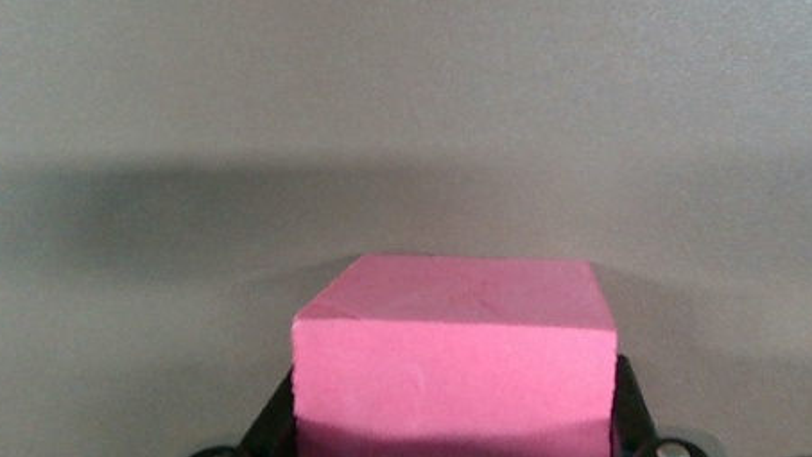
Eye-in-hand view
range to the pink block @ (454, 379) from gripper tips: 4.1 cm
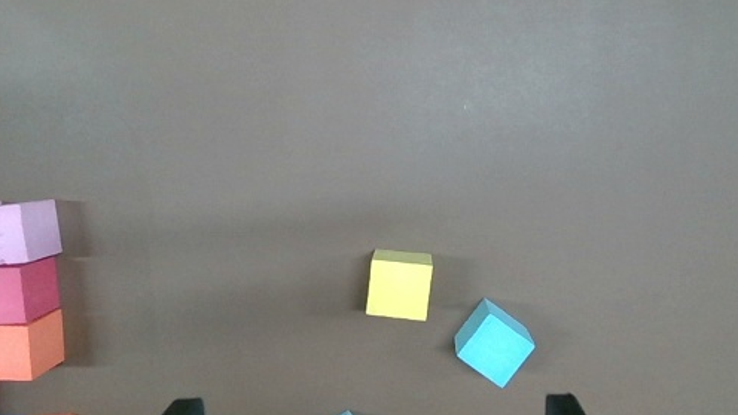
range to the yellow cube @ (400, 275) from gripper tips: 42.9 cm
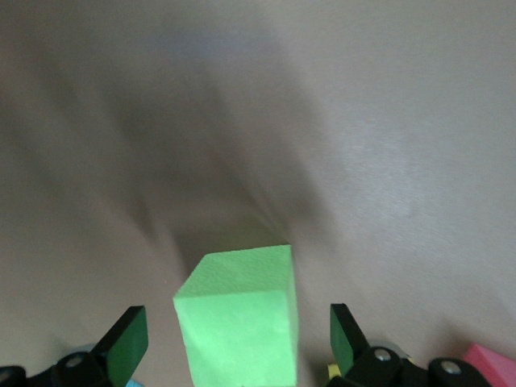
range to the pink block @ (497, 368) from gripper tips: 16.3 cm
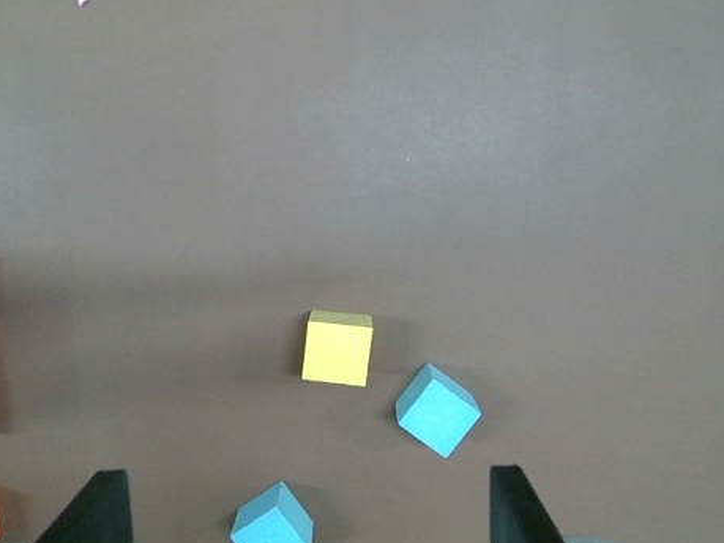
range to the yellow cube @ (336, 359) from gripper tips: 43.2 cm
